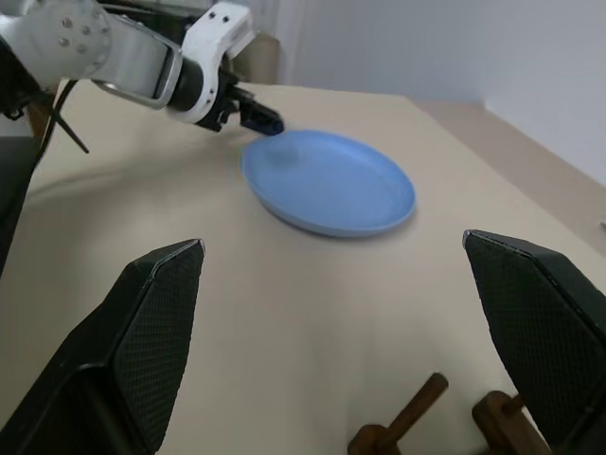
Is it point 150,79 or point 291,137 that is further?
point 291,137

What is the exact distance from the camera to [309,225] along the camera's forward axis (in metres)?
0.350

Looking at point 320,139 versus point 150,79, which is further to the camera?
point 320,139

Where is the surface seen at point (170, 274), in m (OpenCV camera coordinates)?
(-0.027, 0.010, 0.078)

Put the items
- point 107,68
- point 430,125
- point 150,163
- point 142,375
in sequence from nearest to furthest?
point 142,375, point 107,68, point 150,163, point 430,125

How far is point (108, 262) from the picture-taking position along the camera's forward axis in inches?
11.55

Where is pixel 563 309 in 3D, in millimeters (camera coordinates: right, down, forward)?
(46, 14, 65)

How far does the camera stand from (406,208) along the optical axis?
405 mm

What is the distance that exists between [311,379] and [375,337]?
6.2cm

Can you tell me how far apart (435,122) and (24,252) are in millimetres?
621

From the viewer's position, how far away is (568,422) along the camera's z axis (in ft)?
0.210

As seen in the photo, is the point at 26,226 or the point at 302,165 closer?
the point at 26,226

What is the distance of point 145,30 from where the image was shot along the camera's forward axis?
0.297 meters

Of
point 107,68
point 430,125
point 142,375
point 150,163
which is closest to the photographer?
point 142,375

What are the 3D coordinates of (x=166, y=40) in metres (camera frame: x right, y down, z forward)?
(-0.111, -0.158, 0.314)

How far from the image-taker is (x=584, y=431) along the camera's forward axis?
0.202 feet

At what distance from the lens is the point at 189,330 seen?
0.089 meters

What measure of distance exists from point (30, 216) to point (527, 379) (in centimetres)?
36.5

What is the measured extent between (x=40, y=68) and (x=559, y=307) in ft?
1.016

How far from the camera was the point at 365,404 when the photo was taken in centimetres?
23.6

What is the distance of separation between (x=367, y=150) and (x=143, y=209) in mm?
281

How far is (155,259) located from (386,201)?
14.51 inches

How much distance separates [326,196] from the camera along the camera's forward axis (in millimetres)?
409
